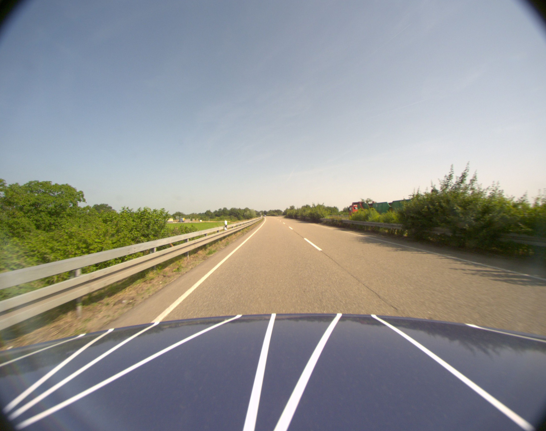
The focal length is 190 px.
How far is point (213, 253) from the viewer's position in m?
8.60

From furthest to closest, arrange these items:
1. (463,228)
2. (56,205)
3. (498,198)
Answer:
1. (56,205)
2. (463,228)
3. (498,198)

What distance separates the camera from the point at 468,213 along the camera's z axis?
7.14m

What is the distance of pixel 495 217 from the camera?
6241 mm

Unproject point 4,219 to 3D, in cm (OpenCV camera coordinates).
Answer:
(-3979, 62, 2903)

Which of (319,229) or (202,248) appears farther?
(319,229)

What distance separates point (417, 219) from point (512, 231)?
11.2ft

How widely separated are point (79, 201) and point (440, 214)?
68.9 meters

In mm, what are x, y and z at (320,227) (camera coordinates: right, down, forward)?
(5279, 1380, 21461)

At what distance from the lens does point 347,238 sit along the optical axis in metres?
12.3

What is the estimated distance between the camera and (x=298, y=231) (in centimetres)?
1814

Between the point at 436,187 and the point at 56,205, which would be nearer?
the point at 436,187

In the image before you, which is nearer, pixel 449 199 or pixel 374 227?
pixel 449 199

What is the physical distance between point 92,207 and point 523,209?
81.6m

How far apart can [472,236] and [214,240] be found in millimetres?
10086

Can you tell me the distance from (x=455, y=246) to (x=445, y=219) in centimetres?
112

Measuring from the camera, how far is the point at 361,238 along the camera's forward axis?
12.0m

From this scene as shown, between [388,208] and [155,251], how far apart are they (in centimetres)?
2682

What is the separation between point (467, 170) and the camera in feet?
26.1

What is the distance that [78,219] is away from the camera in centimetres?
4805

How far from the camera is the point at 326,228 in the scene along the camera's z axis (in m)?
20.5

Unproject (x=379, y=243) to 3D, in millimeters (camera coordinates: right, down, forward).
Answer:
(5487, 1426, 9987)

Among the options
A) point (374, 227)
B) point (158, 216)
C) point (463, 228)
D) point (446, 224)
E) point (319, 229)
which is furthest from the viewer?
point (319, 229)
